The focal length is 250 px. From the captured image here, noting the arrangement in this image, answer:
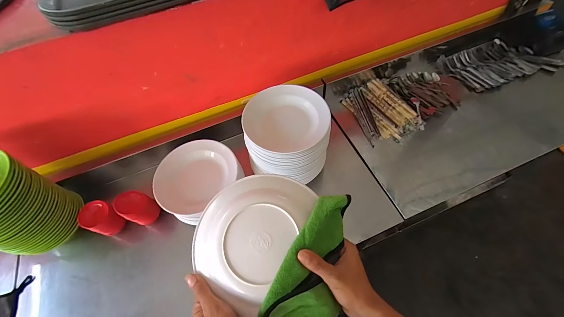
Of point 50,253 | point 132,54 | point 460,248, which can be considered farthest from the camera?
point 460,248

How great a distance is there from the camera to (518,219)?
1500mm

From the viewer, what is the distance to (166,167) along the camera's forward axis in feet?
2.165

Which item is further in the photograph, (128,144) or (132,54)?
(128,144)

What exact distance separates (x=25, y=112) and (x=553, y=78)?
169.1 cm

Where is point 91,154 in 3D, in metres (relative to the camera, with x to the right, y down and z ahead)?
(-0.546, -0.010, 0.709)

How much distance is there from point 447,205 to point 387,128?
38.03 inches

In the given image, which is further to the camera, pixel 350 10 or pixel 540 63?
pixel 540 63

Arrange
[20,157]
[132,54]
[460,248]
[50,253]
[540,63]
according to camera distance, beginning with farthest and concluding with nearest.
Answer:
[460,248]
[540,63]
[50,253]
[20,157]
[132,54]

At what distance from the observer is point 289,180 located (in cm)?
41.6

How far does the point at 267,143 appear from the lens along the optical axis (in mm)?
617

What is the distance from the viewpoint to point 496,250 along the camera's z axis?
149.8 cm

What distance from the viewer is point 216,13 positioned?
55.9 centimetres

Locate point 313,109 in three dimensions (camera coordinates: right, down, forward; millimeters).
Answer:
(83, -128, 650)

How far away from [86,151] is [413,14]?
3.561 feet

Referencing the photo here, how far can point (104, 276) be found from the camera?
64.5cm

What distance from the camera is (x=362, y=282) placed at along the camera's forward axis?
342mm

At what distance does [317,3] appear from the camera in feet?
2.058

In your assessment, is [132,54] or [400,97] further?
[400,97]

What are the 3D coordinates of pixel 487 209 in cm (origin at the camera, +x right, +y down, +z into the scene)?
(128.8, 32.3, 155.7)

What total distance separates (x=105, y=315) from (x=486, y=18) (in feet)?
5.146

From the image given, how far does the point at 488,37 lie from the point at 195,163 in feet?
4.390

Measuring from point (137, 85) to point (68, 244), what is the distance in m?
0.486
